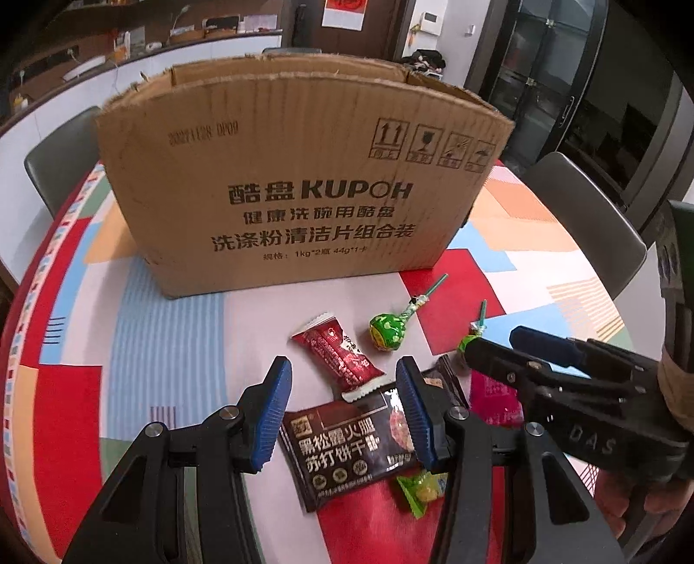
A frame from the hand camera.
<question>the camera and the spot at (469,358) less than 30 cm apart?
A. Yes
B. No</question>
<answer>A. Yes</answer>
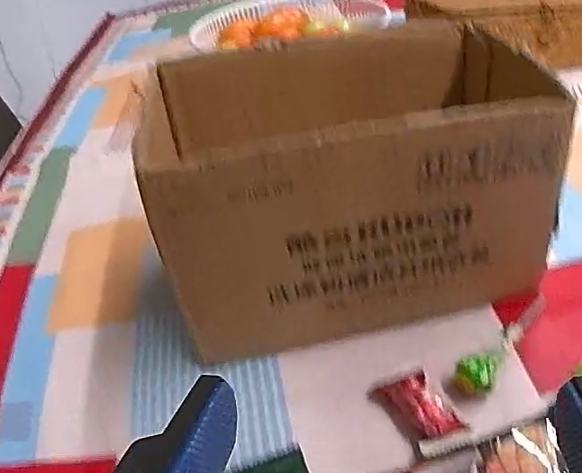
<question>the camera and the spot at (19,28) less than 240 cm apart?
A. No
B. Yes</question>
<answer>B. Yes</answer>
